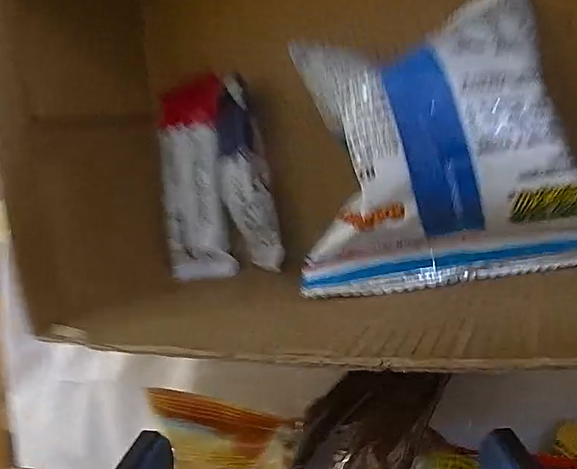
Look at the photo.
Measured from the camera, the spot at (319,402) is 16.0 centimeters away.
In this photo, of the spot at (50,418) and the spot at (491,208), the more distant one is the spot at (50,418).
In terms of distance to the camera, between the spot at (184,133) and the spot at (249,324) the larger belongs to the spot at (184,133).
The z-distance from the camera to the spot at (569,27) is 13.8 centimeters.
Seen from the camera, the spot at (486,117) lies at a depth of 11.2 centimeters.
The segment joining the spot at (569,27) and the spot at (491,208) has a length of 9.1 centimeters.
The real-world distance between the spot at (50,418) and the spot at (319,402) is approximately 23.8 centimeters.
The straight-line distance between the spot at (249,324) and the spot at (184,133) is 11.6 centimeters.
